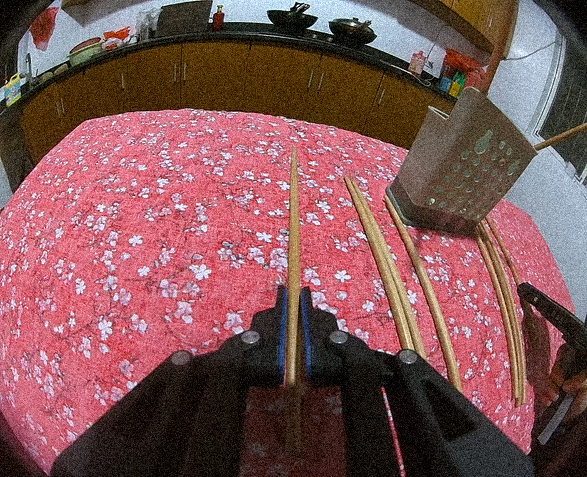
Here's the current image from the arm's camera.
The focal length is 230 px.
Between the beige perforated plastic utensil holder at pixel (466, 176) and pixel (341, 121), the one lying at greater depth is pixel (341, 121).
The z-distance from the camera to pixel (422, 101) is 105.6 centimetres.
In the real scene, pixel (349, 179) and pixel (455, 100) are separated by 158.0 centimetres, point to point.
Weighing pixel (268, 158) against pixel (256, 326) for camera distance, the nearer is pixel (256, 326).
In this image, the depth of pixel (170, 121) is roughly 24.1 centimetres.
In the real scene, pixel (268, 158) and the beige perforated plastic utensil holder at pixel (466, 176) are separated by 19.2 centimetres, point to point.
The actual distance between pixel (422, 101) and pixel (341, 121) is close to 57.4 centimetres.
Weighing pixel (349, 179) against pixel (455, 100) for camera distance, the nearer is pixel (349, 179).
